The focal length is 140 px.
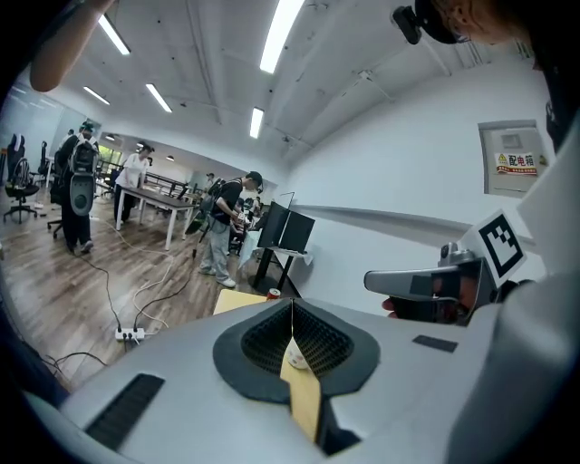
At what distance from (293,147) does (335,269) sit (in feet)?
11.527

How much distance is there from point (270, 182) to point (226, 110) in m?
2.741

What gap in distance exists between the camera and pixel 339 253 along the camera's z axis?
158.2 cm

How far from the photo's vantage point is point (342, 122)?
204.1cm

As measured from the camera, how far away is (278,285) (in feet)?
6.890

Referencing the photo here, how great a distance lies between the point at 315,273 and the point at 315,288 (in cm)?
21.7

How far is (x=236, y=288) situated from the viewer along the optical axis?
1716 mm

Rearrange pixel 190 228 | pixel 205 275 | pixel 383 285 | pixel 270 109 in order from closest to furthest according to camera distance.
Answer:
pixel 383 285, pixel 190 228, pixel 205 275, pixel 270 109

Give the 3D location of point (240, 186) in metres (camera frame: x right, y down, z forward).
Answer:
(-0.576, -0.517, 1.502)

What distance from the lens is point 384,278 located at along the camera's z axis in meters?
0.136

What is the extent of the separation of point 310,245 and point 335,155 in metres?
1.558

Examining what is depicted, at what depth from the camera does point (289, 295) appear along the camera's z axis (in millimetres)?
2041

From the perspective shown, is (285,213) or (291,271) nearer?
(285,213)

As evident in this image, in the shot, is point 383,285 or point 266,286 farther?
point 266,286

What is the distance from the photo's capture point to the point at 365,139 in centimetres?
145.2

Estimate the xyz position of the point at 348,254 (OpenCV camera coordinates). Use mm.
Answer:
(652, 266, 1450)

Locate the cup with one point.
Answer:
(295, 360)

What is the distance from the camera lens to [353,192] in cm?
144.6
